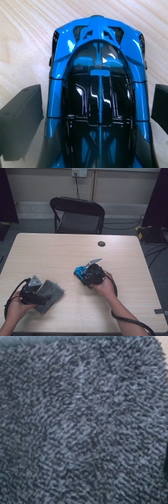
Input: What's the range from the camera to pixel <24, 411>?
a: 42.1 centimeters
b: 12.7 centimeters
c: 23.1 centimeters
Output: b
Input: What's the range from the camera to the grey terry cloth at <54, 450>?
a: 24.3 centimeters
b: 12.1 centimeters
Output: b
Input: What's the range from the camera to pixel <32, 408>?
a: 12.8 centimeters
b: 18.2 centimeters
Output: a
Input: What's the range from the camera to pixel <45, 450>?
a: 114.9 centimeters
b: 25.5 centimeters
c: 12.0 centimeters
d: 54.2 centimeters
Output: c
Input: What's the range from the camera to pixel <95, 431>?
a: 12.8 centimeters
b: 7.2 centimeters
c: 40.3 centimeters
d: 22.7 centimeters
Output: a
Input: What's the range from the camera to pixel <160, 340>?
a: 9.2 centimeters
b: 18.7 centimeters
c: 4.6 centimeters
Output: b
